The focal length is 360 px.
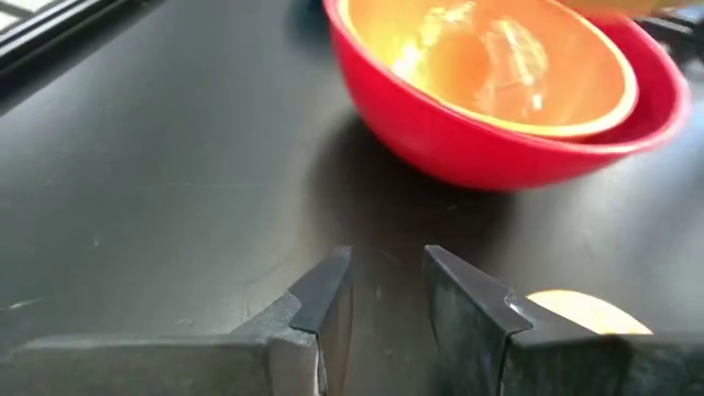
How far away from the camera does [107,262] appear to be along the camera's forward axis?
0.206 metres

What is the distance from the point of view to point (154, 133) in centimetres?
27.7

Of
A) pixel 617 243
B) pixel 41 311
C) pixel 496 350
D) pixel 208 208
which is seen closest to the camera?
pixel 496 350

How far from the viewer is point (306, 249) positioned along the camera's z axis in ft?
0.771

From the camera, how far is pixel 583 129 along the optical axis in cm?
20.6

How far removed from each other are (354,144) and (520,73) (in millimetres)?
154

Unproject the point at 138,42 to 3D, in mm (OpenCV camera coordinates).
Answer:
(-212, -156, 344)

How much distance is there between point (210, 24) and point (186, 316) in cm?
32.4

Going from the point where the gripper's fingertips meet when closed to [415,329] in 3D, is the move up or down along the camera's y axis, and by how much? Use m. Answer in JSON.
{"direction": "down", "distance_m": 0.057}

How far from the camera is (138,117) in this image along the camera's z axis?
0.284 meters

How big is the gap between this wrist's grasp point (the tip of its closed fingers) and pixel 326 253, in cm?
13.0

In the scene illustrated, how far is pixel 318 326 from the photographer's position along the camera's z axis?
2.39 inches

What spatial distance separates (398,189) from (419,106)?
0.102 m

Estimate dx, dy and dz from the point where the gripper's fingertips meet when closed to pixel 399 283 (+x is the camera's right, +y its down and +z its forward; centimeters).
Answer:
(1.9, 3.3, 12.1)

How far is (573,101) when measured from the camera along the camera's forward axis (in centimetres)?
27.5

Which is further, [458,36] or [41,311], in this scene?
[458,36]

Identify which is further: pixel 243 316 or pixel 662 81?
pixel 662 81

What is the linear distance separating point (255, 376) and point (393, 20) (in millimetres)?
308

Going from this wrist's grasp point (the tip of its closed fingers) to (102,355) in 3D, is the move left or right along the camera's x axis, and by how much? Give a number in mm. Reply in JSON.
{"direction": "left", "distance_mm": 36}

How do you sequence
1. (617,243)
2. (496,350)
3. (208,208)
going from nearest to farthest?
(496,350) < (208,208) < (617,243)

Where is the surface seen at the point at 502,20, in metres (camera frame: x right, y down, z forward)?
(0.128, -0.158, 0.308)

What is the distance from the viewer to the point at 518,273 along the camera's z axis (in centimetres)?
25.1

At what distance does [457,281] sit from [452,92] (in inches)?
10.52

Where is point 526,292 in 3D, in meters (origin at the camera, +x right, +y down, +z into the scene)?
(0.117, 0.062, 0.242)

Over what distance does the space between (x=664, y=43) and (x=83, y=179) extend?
2.618 feet

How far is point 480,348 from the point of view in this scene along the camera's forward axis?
0.221ft
